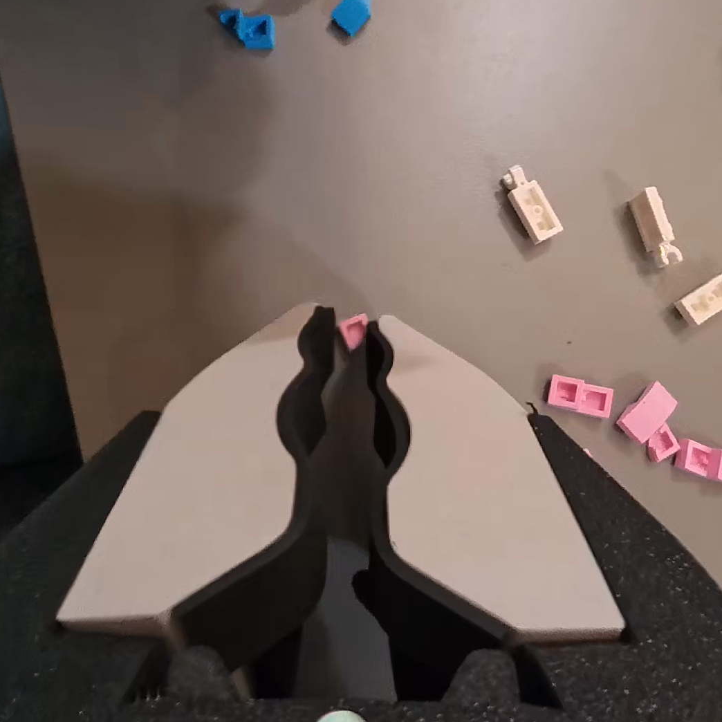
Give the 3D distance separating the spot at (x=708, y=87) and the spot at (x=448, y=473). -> 0.166 m
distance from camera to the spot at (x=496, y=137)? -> 0.163 m
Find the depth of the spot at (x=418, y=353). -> 0.110 m
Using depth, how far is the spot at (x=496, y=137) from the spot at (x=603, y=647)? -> 0.140 m
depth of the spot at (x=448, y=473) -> 0.083 m
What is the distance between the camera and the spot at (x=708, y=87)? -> 0.175 m
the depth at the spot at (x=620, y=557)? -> 0.072 m
